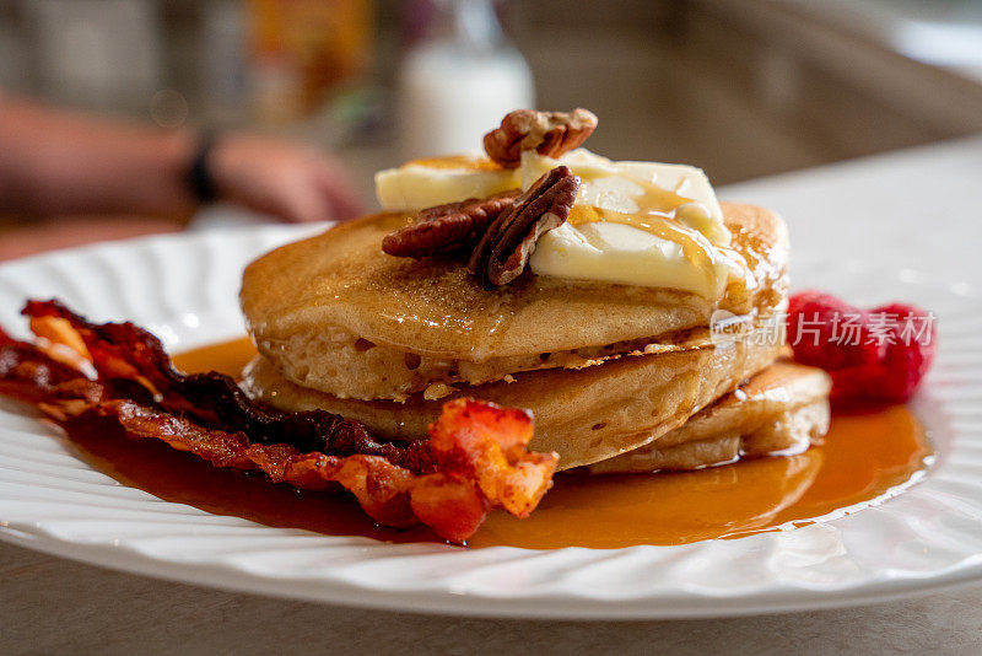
Q1. Give the 3D distance separating the black watch at (203,171) and the pecan half at (448,227). No need to be exact. Answer in a sentence.
A1. Going straight from the black watch at (203,171) to the pecan half at (448,227) covers 47 cm.

Q2. In three-dimensional space, how far apart are the point at (214,182) and the top pancake at (469,311)? No need to be exact. Answer in a sentence.
A2. Measured point to point, the point at (214,182) and the top pancake at (469,311) are 48 cm apart.

Q3. Along the viewing direction, how far away is the top pancake at (469,311)? No need to be exact. Answer in a sentence.
A3. In camera coordinates, the top pancake at (469,311) has a depth of 30 cm.

Q4. Distance of the pecan half at (448,227) from the lens? No need to be exact. Answer in a sentence.
A4. The distance between the lens and the pecan half at (448,227) is 31 cm.

